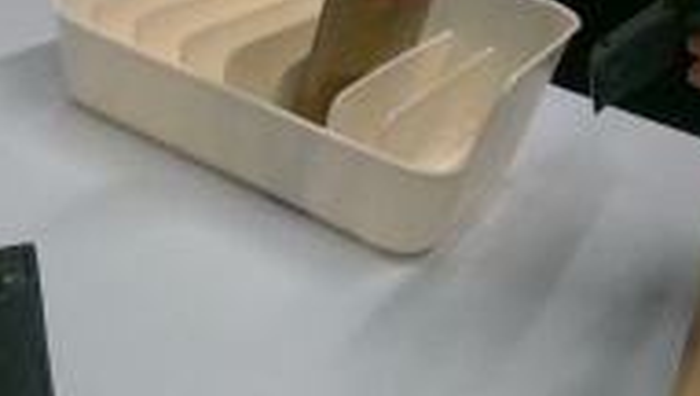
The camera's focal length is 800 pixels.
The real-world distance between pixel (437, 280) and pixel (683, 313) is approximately 4.6 inches.
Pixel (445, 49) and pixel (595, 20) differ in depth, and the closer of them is pixel (445, 49).
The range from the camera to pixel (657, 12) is 11.3 inches.
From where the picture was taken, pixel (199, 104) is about 14.1 inches away.
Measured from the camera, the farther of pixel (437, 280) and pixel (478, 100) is pixel (478, 100).
